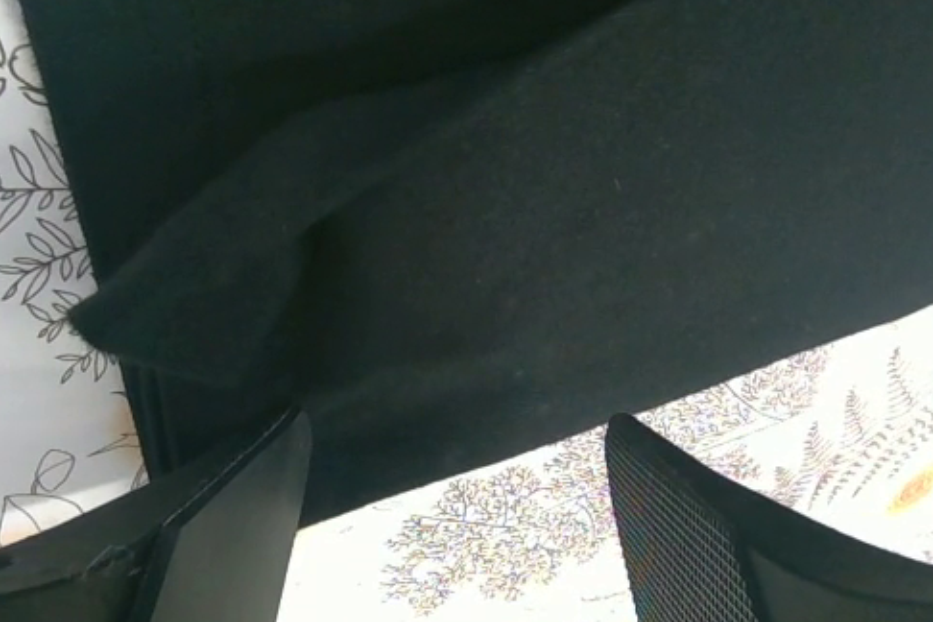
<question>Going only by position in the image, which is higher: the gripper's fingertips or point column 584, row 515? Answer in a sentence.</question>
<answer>In the image, the gripper's fingertips appear higher than point column 584, row 515.</answer>
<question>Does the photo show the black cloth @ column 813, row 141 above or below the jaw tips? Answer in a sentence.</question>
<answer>The black cloth @ column 813, row 141 appears above the jaw tips in the photo.</answer>
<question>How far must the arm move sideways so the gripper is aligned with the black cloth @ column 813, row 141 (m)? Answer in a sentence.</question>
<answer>The side offset from the fingertips to the black cloth @ column 813, row 141 works out to 0.081 meters right.</answer>
